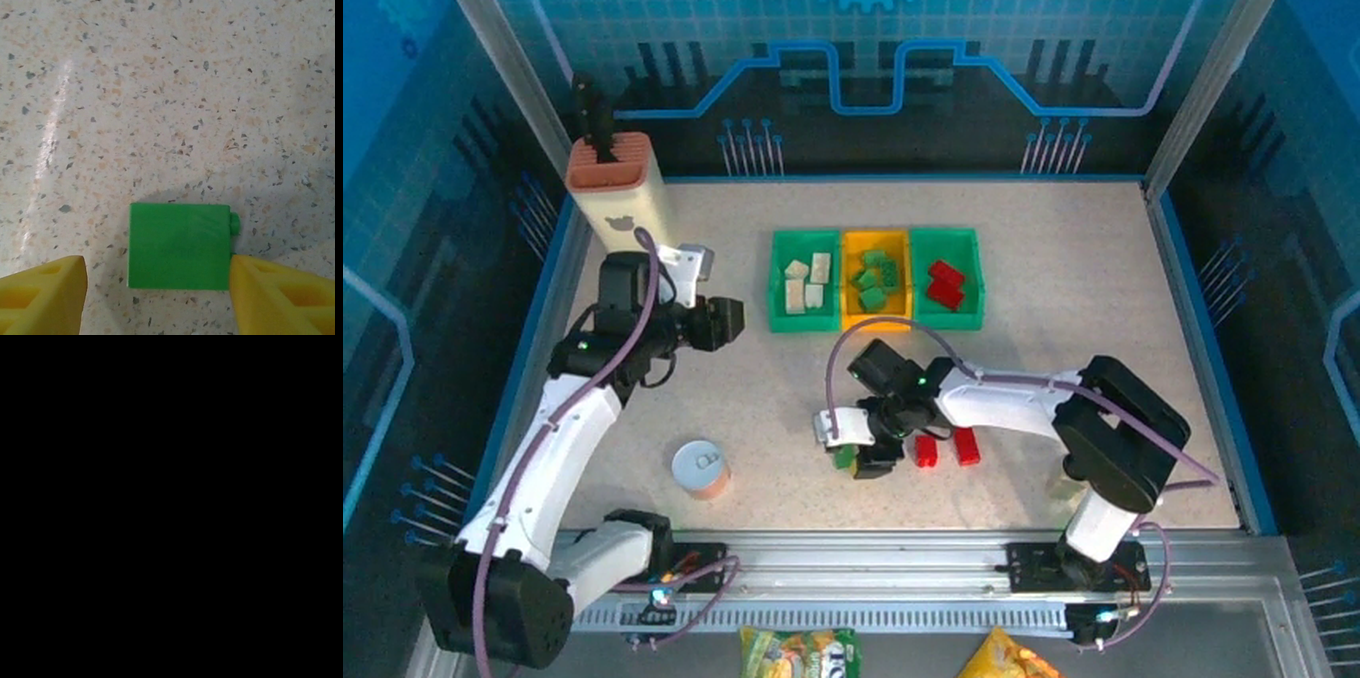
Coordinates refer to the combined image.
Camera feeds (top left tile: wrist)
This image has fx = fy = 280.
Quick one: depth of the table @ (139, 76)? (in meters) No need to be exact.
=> Maybe 0.13 meters.
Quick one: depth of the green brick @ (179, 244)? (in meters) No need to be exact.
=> Maybe 0.10 meters.
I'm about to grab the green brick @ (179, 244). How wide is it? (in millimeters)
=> About 38 millimeters across.
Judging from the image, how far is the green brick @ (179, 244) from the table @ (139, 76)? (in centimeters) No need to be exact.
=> Straight line: 7 centimeters.
